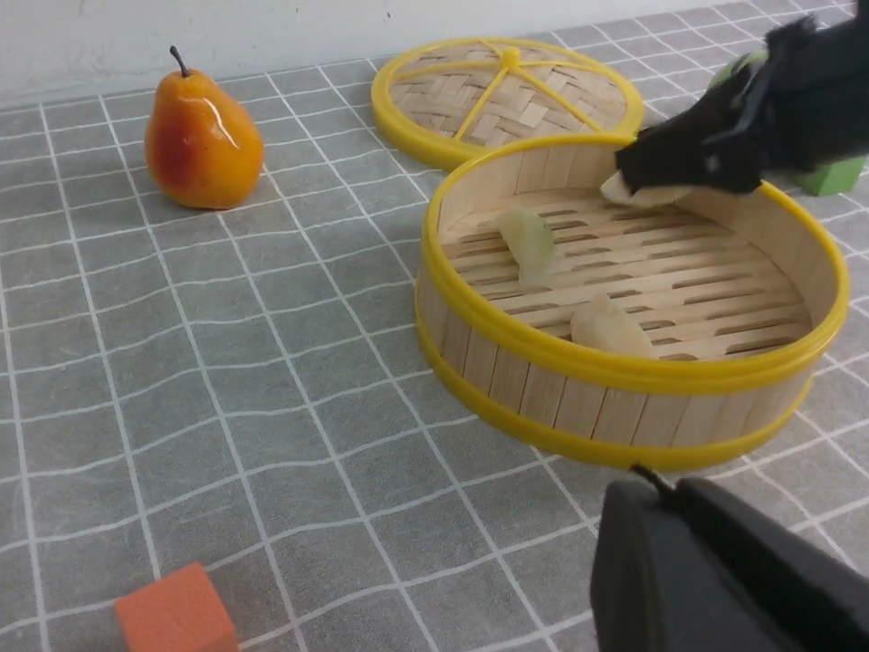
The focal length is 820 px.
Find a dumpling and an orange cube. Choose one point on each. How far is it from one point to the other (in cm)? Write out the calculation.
Dumpling: at (606, 329), depth ≈ 40.1 cm
Orange cube: at (171, 614), depth ≈ 30.5 cm
Difference in the image plane ≈ 22.0 cm
Depth difference = 40.1 − 30.5 = 9.6 cm
Distance = √(difference in the image plane² + depth difference²) = √(22.0² + 9.6²) = 24.0 cm
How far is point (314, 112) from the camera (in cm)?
68.2
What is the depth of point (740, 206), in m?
0.488
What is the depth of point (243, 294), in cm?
49.9
